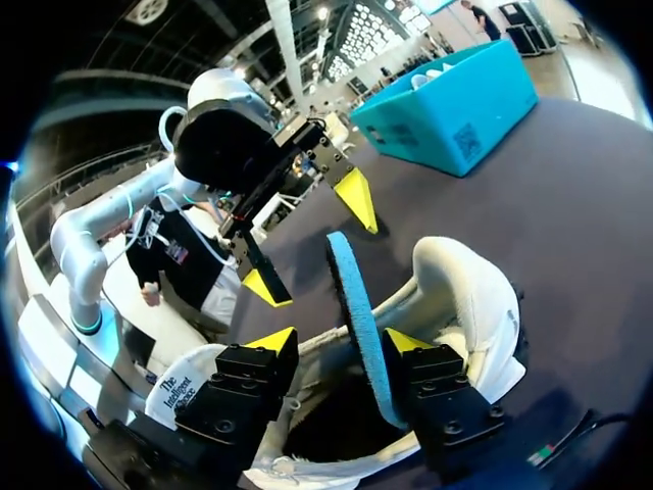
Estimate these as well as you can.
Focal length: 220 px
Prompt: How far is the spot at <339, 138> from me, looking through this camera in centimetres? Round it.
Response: 250 cm.

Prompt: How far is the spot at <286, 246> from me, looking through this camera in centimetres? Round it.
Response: 61 cm.

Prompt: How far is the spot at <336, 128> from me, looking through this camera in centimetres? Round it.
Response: 248 cm.

